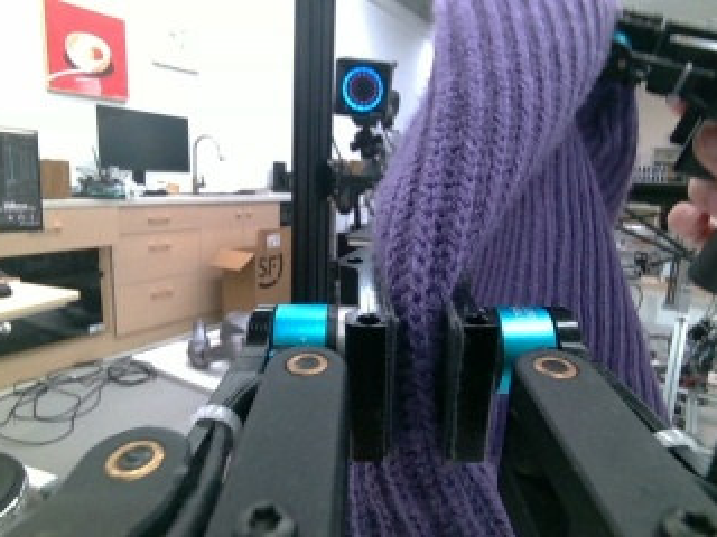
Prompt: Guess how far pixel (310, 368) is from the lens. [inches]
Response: I'd estimate 2.9in.

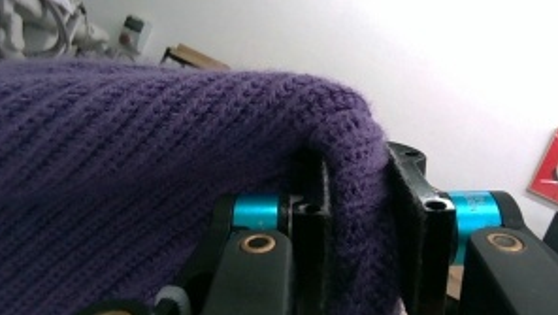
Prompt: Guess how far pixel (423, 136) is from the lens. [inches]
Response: I'd estimate 119.1in.

